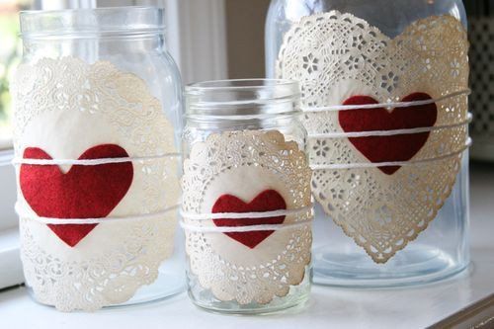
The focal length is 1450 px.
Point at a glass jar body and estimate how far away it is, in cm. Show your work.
Location: (153, 94)
Opposite edges: (94, 11), (141, 301)
Apparent size = √((141 − 94)² + (301 − 11)²) = 294 px
Real size ≈ 17.1 cm
Distance = focal length × real size / apparent size = 1450 × 17.1 / 294 = 84.3 cm
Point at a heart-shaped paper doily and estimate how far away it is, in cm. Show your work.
Location: (380, 78)
Opposite edges: (365, 21), (394, 254)
Apparent size = √((394 − 365)² + (254 − 21)²) = 235 px
Real size ≈ 14.0 cm
Distance = focal length × real size / apparent size = 1450 × 14.0 / 235 = 86.4 cm
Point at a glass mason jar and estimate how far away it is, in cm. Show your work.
Location: (104, 123)
Opposite edges: (92, 10), (101, 306)
Apparent size = √((101 − 92)² + (306 − 10)²) = 296 px
Real size ≈ 17.1 cm
Distance = focal length × real size / apparent size = 1450 × 17.1 / 296 = 83.8 cm
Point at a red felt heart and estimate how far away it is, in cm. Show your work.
Location: (76, 189)
Opposite edges: (26, 199), (132, 177)
Apparent size = √((132 − 26)² + (199 − 177)²) = 108 px
Real size ≈ 6.2 cm
Distance = focal length × real size / apparent size = 1450 × 6.2 / 108 = 83.2 cm
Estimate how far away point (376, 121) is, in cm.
85.8
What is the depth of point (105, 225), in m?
0.83
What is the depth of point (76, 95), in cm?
82.6
